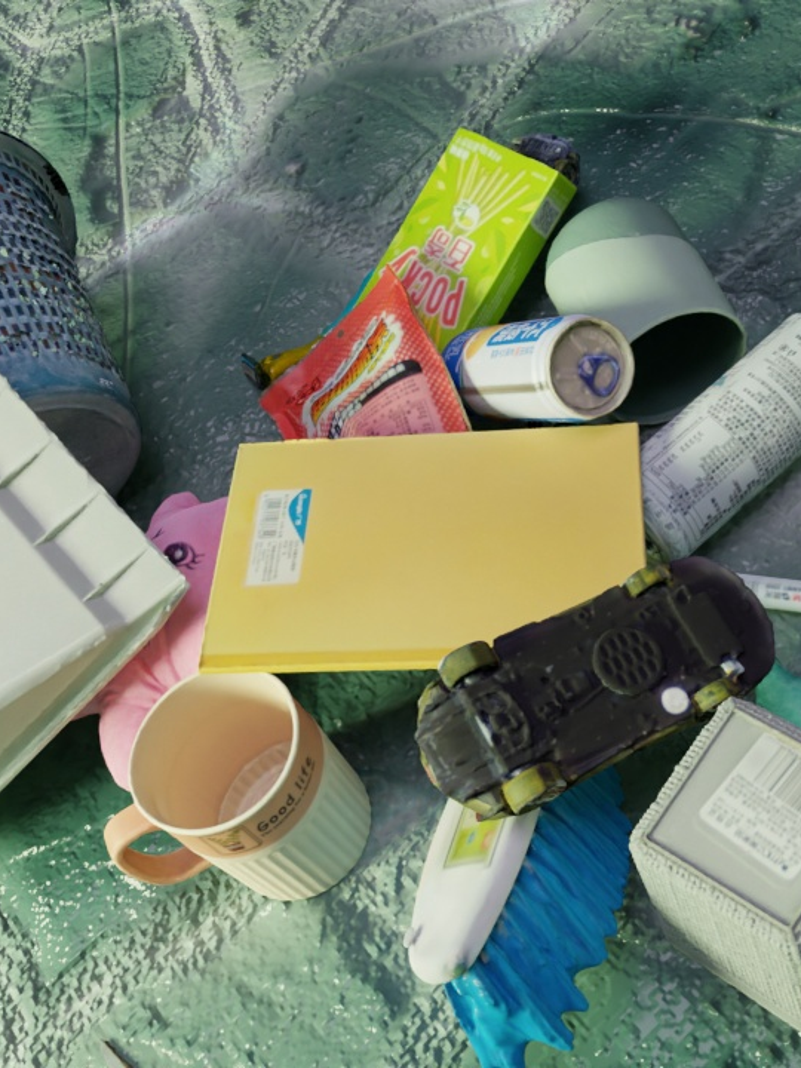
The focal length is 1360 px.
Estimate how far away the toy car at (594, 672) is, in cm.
56.5
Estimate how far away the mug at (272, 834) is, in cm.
65.0
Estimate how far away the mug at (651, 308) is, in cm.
75.7
